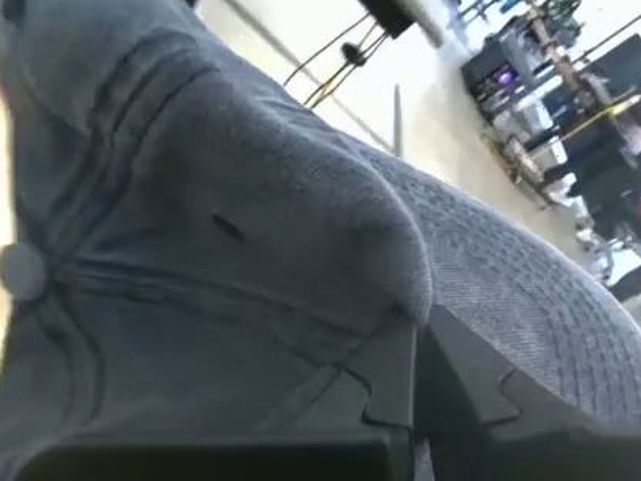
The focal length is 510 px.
**Question:** Estimate the camera's range to the stitched brim at pixel <526, 293>. In centimeters, please. Reply in plain English.
**Answer:** In this image, the depth of the stitched brim at pixel <526, 293> is roughly 13.0 cm.

**Question:** Please estimate how far the hat at pixel <199, 221> lies from the stitched brim at pixel <526, 293>. In centimeters, please. Reply in plain English.
**Answer:** distance from the hat at pixel <199, 221> to the stitched brim at pixel <526, 293> is roughly 8.7 cm

**Question:** How far is the hat at pixel <199, 221> from me, looking through this camera? In centimeters, please. Reply in plain English.
**Answer:** The z-distance from the camera to the hat at pixel <199, 221> is 12.8 cm.

**Question:** What's the z-distance of the surface at <626, 396> from the camera? In centimeters, please. Reply in plain English.
**Answer:** Looking through the camera, the surface at <626, 396> is about 12.0 cm away.

**Question:** depth of the surface at <343, 237>
In centimeters, please. Reply in plain English.
**Answer:** The camera's distance to the surface at <343, 237> comes out to 11.1 cm.

**Question:** How far off is the surface at <545, 170> from whoever took this picture? In centimeters, please. Reply in plain English.
**Answer:** The estimated depth of the surface at <545, 170> from the camera is 433.9 cm.

**Question:** i need the depth for the surface at <327, 200>
In centimeters, please. Reply in plain English.
**Answer:** Along the camera's viewing axis, the surface at <327, 200> is 11.0 cm out.

